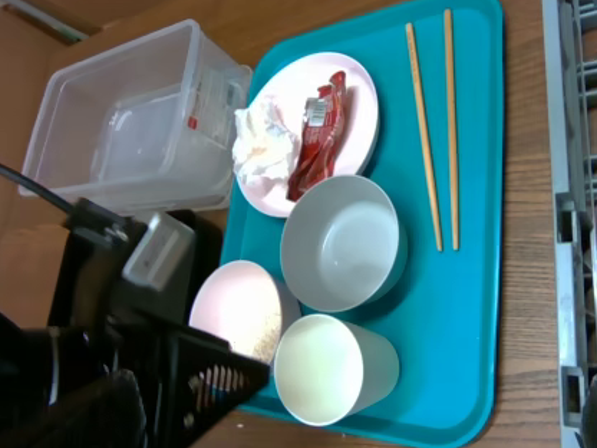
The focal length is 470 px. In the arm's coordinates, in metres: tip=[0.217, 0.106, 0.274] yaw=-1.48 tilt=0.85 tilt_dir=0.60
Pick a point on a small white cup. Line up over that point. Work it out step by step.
Small white cup: pixel (337, 362)
Spot straight below the gripper: (554, 375)
Error right in the picture ≈ -0.132 m
Error up in the picture ≈ 0.009 m
Picture right, in the arm's axes = (cos(yaw), sin(yaw)) = (cos(-1.48), sin(-1.48)) = (0.091, -0.996)
Picture up, in the arm's axes = (-sin(yaw), cos(yaw)) = (0.996, 0.091)
Move = error right · picture right + error up · picture up = -0.132 · (0.091, -0.996) + 0.009 · (0.996, 0.091) = (-0.003, 0.132) m
Goal = tip + move = (0.217, 0.106) + (-0.003, 0.132) = (0.214, 0.238) m
Length of the move = √((-0.003)² + 0.132²) = 0.132 m
Lined up before moving (within 0.02 m)? 0.132 ≥ 0.02, so no
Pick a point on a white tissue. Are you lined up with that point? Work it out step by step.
White tissue: pixel (267, 147)
Spot straight below the gripper: (554, 375)
Error right in the picture ≈ -0.264 m
Error up in the picture ≈ 0.234 m
Picture right, in the arm's axes = (cos(yaw), sin(yaw)) = (cos(-1.48), sin(-1.48)) = (0.091, -0.996)
Picture up, in the arm's axes = (-sin(yaw), cos(yaw)) = (0.996, 0.091)
Move = error right · picture right + error up · picture up = -0.264 · (0.091, -0.996) + 0.234 · (0.996, 0.091) = (0.209, 0.284) m
Goal = tip + move = (0.217, 0.106) + (0.209, 0.284) = (0.426, 0.390) m
Length of the move = √(0.209² + 0.284²) = 0.353 m
Lined up (within 0.02 m)? 0.353 ≥ 0.02, so no
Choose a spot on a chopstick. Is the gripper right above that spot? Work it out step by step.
Chopstick: pixel (411, 35)
Spot straight below the gripper: (554, 375)
Error right in the picture ≈ -0.099 m
Error up in the picture ≈ 0.324 m
Picture right, in the arm's axes = (cos(yaw), sin(yaw)) = (cos(-1.48), sin(-1.48)) = (0.091, -0.996)
Picture up, in the arm's axes = (-sin(yaw), cos(yaw)) = (0.996, 0.091)
Move = error right · picture right + error up · picture up = -0.099 · (0.091, -0.996) + 0.324 · (0.996, 0.091) = (0.314, 0.128) m
Goal = tip + move = (0.217, 0.106) + (0.314, 0.128) = (0.531, 0.234) m
Length of the move = √(0.314² + 0.128²) = 0.339 m
Lined up (within 0.02 m)? 0.339 ≥ 0.02, so no
